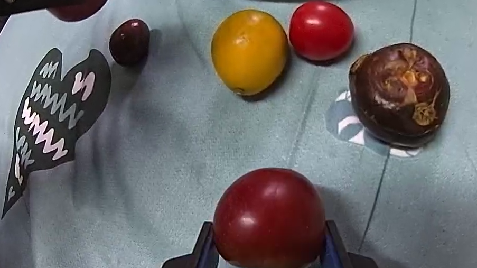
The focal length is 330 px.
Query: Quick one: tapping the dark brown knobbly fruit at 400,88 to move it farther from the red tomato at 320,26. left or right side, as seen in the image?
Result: left
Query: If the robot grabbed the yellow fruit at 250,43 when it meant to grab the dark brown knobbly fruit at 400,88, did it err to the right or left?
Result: left
